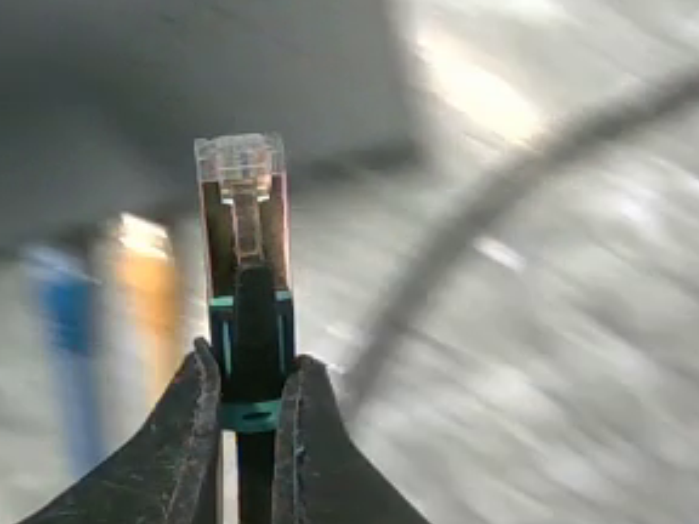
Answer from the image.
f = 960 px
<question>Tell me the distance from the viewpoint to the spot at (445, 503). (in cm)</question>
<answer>27.2</answer>
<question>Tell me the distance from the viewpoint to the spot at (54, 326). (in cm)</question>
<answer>28.8</answer>
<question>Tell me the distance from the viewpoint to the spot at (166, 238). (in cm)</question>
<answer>28.6</answer>
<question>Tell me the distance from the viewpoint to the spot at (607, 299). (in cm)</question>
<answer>26.6</answer>
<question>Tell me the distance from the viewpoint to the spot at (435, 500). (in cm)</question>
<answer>27.2</answer>
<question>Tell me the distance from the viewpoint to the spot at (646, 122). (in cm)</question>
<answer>26.6</answer>
